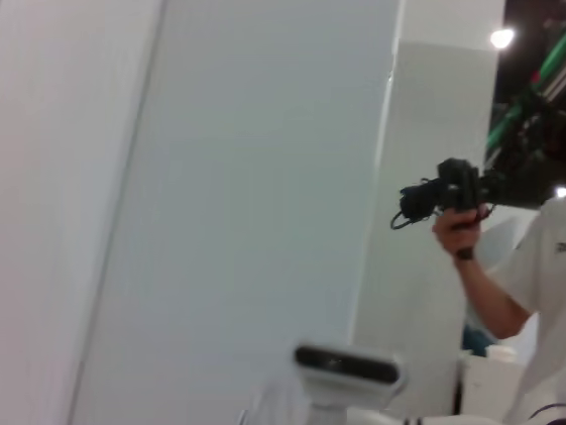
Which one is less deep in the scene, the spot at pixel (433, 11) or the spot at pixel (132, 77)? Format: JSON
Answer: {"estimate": "spot at pixel (132, 77)"}
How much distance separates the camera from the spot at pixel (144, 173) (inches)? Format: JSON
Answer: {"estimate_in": 37.8}
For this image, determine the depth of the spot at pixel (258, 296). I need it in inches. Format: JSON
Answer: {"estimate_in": 36.3}
